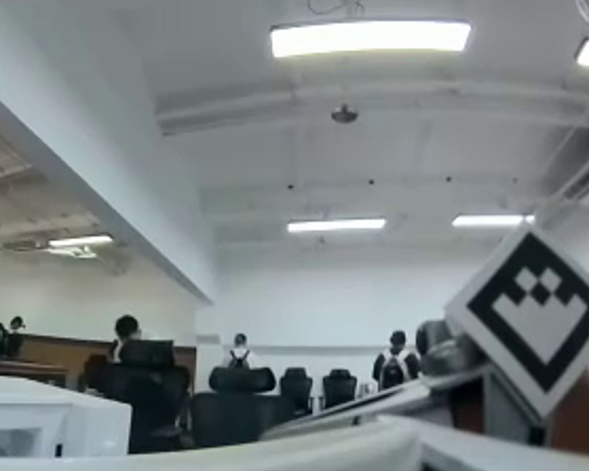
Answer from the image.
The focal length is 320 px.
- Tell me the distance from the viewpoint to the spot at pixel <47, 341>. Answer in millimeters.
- The depth is 3838 millimeters.
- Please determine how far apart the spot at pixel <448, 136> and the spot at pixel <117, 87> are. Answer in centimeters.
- Around 359.4 centimeters.
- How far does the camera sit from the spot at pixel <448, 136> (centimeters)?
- It's roughly 388.1 centimeters from the lens.
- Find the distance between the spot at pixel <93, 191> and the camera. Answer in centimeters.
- It's about 179.5 centimeters away.
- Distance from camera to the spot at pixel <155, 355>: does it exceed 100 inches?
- No.
